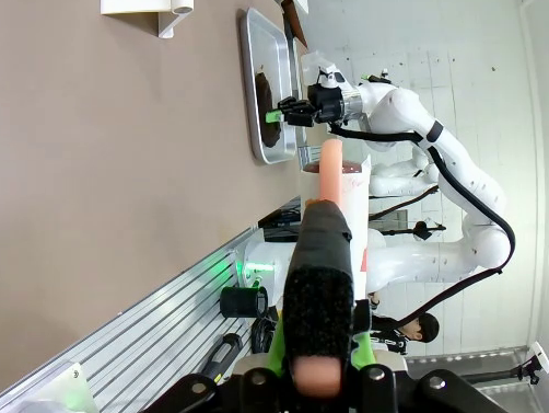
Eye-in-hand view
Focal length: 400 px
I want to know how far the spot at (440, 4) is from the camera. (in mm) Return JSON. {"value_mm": 3409}
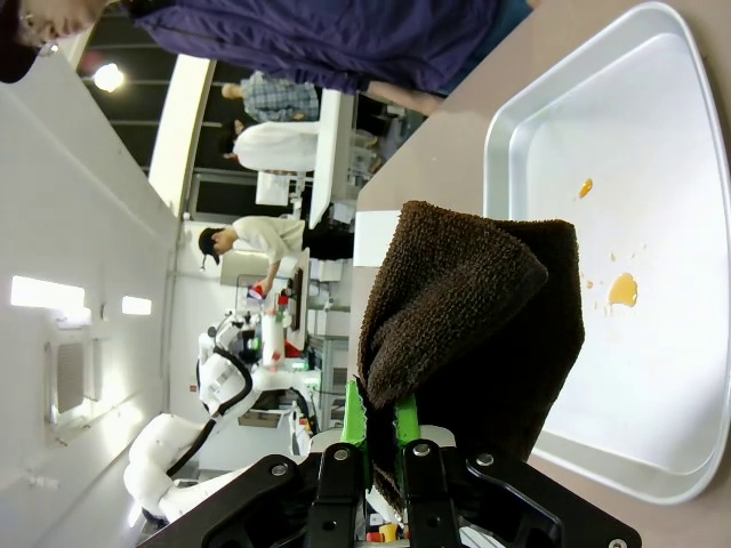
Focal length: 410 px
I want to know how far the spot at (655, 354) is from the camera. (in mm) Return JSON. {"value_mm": 248}
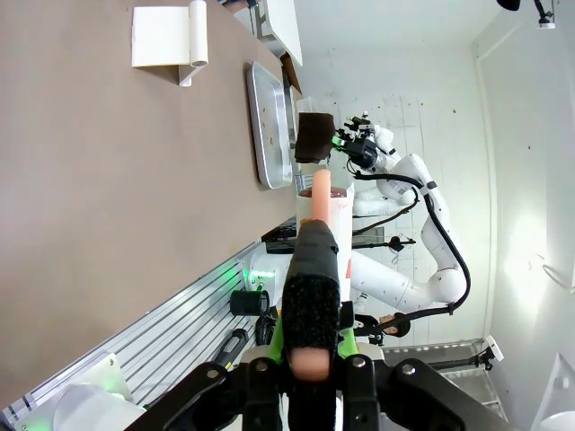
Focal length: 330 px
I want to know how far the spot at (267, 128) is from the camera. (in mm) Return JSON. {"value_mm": 947}
